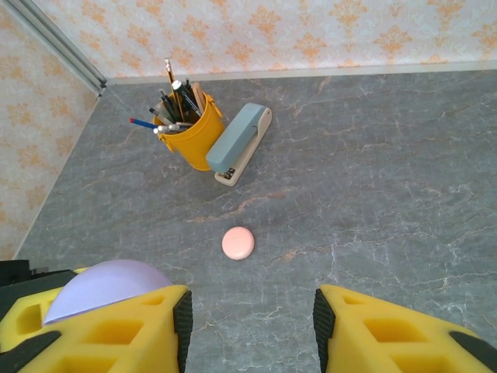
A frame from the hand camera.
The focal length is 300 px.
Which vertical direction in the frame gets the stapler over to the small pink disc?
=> Down
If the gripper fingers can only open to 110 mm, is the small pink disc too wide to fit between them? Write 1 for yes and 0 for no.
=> 0
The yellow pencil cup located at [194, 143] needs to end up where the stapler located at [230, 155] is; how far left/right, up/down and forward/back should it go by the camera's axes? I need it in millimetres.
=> 56 mm to the right, 18 mm down, 4 mm forward
